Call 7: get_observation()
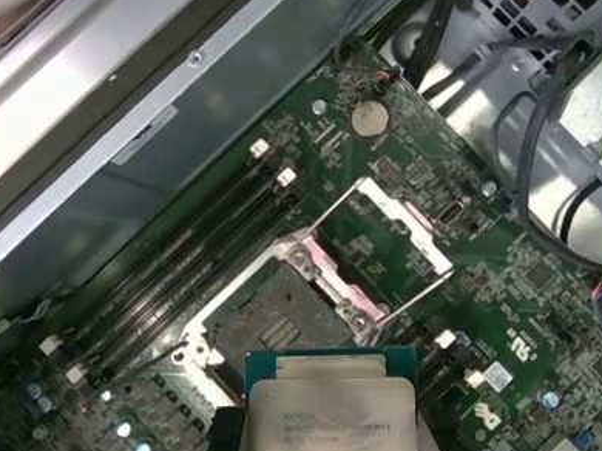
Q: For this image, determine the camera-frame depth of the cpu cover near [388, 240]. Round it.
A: The camera is 33 centimetres from the cpu cover near [388, 240].
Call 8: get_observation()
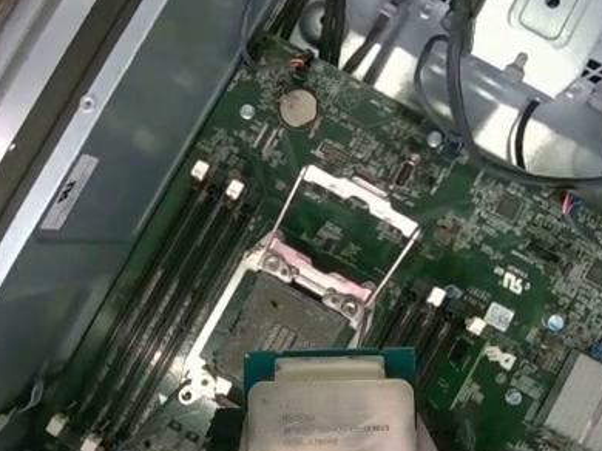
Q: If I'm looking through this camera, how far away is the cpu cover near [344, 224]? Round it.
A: Roughly 33 centimetres from the viewpoint.
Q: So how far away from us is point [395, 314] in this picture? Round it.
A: It's about 32 centimetres away.
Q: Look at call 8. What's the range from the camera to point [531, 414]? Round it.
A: The camera is 32 centimetres from point [531, 414].
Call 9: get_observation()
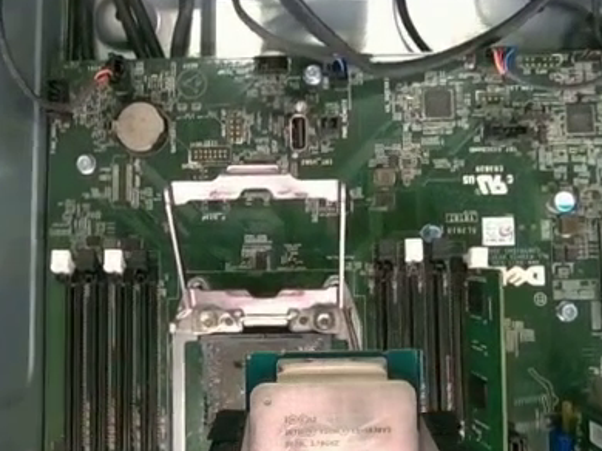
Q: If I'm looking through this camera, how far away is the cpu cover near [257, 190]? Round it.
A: 25 centimetres, roughly.
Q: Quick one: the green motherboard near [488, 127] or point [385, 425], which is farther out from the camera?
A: The green motherboard near [488, 127] lies farther out.
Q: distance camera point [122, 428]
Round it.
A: 25 centimetres.
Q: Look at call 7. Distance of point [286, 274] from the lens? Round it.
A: About 33 centimetres.
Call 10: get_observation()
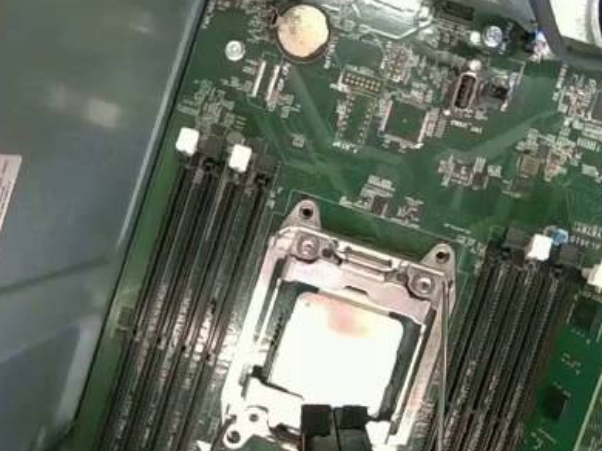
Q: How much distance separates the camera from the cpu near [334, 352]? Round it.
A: The cpu near [334, 352] sits about 24 centimetres away.
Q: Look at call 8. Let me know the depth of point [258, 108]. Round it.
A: The depth is 33 centimetres.
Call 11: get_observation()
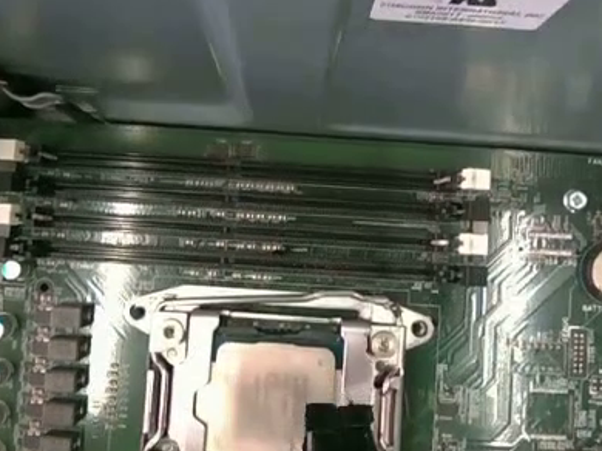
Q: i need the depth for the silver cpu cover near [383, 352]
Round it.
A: The camera is 20 centimetres from the silver cpu cover near [383, 352].
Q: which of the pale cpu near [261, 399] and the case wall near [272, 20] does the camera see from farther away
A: The pale cpu sits farther back.
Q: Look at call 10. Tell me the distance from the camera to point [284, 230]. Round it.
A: Roughly 24 centimetres from the viewpoint.
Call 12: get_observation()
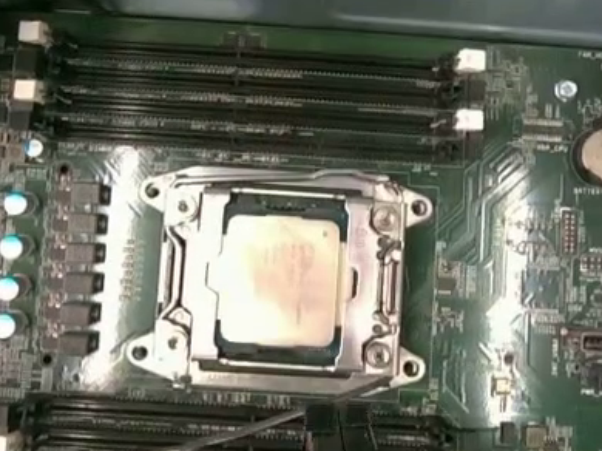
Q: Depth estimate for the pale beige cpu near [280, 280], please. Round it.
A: I'd estimate 21 centimetres.
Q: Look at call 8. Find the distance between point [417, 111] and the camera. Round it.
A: The depth is 33 centimetres.
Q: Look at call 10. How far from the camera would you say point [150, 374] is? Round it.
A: Approximately 24 centimetres.
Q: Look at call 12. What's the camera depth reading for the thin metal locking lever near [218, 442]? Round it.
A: The depth is 21 centimetres.
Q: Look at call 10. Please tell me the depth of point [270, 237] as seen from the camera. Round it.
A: Roughly 24 centimetres.
